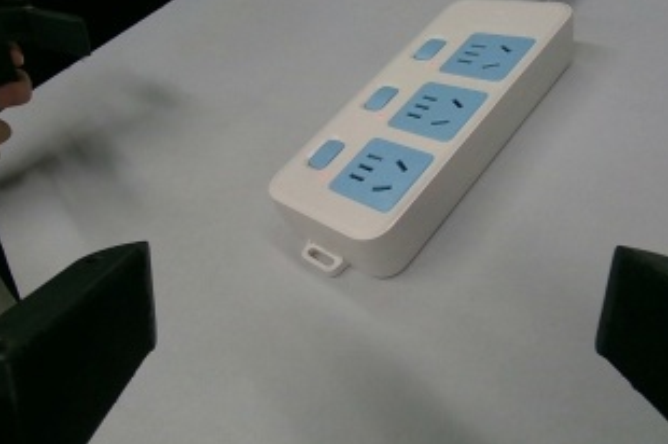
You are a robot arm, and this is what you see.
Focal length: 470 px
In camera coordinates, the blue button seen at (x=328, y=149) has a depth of 21.9 cm.
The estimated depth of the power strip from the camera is 19.5 cm.
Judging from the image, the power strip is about 17.6 cm long.
